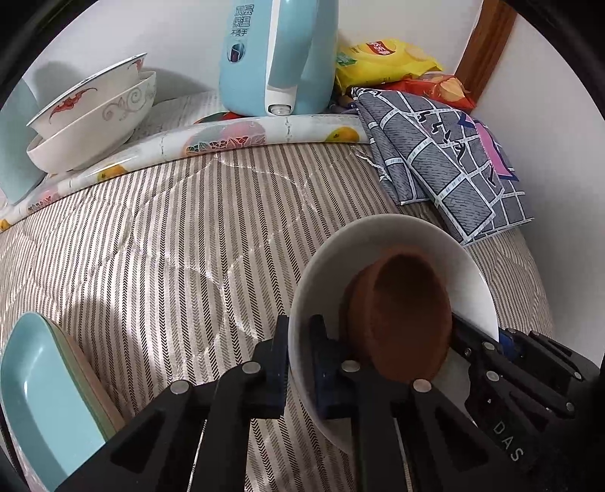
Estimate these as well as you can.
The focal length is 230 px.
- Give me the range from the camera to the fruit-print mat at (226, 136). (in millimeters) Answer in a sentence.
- The fruit-print mat at (226, 136) appears at a camera distance of 186 mm.
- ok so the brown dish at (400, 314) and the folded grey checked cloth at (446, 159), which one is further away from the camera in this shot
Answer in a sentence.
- Comparing the folded grey checked cloth at (446, 159) and the brown dish at (400, 314), the more distant object is the folded grey checked cloth.
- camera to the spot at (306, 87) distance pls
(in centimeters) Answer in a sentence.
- The spot at (306, 87) lies at roughly 19.5 cm from the camera.
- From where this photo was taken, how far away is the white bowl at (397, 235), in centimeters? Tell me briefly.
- The depth of the white bowl at (397, 235) is 11.7 cm.
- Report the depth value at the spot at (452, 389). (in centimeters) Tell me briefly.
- The depth of the spot at (452, 389) is 10.0 cm.
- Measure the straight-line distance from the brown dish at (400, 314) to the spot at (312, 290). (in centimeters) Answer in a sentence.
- The distance from the brown dish at (400, 314) to the spot at (312, 290) is 5.9 cm.
